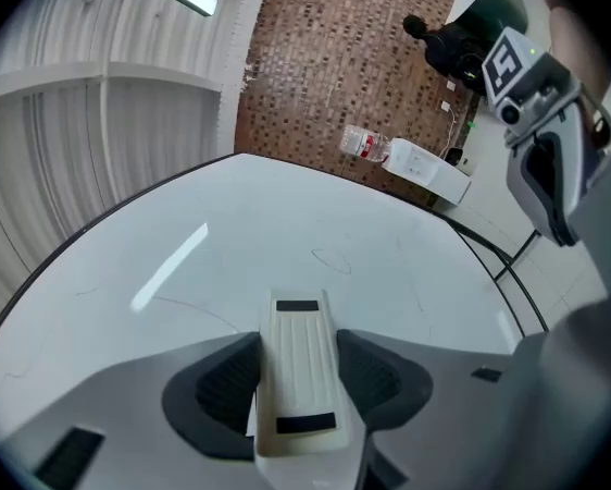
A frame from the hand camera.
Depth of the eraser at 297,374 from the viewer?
8.1 cm
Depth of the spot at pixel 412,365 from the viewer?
5.2 cm
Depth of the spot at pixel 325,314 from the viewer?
10.5 cm
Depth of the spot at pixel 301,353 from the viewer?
8.9 cm
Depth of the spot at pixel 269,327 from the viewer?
9.7 cm
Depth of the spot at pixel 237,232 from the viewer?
22.3 cm
